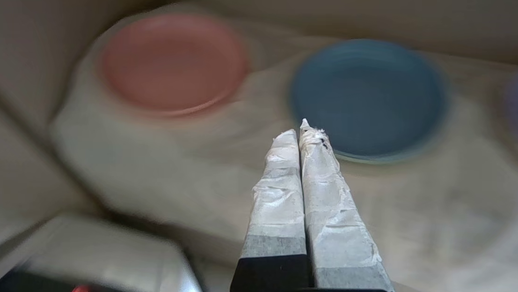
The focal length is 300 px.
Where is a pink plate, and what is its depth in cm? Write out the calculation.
Position in the image: (173, 61)
Edges: (100, 67), (249, 62)
Span in pixels = sqrt((249 - 100)^2 + (67 - 62)^2) = 149 px
Physical span: about 19.3 cm
Depth = focal length * physical span / span in pixels = 300 * 19.3 / 149 = 38.9 cm
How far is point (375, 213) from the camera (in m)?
0.331
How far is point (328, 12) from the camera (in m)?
0.490
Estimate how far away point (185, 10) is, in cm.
45.4
